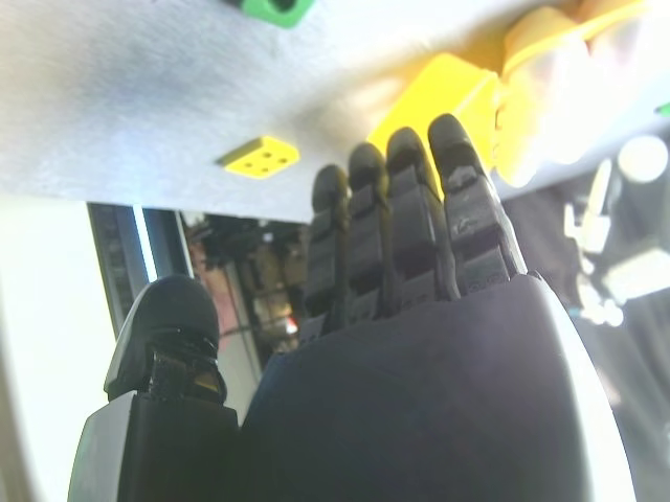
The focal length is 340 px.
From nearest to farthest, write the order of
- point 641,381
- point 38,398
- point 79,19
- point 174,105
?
point 79,19 < point 174,105 < point 38,398 < point 641,381

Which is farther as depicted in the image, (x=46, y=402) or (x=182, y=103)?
(x=46, y=402)

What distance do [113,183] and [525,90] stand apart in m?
0.28

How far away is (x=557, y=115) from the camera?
205mm

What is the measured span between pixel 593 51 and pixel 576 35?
0.02m

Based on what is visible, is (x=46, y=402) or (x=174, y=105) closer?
(x=174, y=105)

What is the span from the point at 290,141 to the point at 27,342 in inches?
15.51

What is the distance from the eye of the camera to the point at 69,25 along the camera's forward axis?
125 millimetres

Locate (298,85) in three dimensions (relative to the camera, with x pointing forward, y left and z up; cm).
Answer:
(20.0, 3.4, 10.6)

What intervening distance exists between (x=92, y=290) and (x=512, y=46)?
497 millimetres

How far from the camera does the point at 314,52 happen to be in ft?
0.58

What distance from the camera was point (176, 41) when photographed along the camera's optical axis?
147 mm

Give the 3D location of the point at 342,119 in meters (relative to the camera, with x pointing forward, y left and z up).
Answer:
(0.251, 0.011, 0.107)

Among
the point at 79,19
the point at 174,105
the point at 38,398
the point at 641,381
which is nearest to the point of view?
the point at 79,19

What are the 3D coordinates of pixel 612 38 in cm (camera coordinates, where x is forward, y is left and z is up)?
(17.9, -13.6, 12.2)

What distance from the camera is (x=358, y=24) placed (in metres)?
0.17

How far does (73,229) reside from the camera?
0.41 meters

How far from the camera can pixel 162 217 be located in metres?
0.44

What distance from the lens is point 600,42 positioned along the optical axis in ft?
0.60

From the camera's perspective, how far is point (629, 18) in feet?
0.57

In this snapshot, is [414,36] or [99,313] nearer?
[414,36]

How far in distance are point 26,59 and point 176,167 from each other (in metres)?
0.12

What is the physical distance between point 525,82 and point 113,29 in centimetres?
20.2
